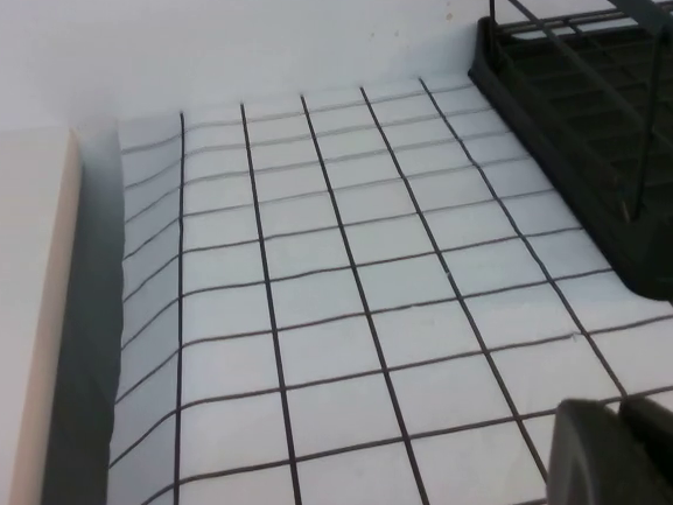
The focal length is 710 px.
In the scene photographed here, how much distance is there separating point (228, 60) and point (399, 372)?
33.1cm

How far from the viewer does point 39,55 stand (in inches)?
21.37

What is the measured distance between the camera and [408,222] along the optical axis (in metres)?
0.45

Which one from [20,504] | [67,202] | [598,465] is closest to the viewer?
[598,465]

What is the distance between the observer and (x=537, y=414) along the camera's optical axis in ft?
1.06

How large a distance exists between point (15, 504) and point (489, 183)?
13.06 inches

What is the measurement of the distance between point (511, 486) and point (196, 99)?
414mm

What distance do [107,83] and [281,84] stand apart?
5.40 inches

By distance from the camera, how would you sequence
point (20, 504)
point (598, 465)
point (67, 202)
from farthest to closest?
point (67, 202) > point (20, 504) > point (598, 465)

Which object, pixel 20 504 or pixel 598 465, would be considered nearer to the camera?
pixel 598 465

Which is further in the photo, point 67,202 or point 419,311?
point 67,202

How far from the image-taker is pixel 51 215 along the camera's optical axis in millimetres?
486

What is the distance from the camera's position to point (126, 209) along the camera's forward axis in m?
0.49

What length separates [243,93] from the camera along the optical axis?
593 mm

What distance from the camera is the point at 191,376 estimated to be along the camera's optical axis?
14.05 inches

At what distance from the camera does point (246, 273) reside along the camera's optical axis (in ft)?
1.38

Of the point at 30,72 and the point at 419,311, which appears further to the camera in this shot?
the point at 30,72

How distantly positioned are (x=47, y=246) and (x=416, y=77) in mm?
330

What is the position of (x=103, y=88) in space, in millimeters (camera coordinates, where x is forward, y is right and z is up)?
(568, -184, 130)

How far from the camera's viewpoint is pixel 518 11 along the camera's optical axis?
58.9cm

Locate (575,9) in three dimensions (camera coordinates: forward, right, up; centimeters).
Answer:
(60.4, 20.0, 20.3)

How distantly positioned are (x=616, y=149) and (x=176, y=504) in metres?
0.35

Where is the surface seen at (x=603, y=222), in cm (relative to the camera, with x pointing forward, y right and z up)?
(40.6, 15.2, 1.7)
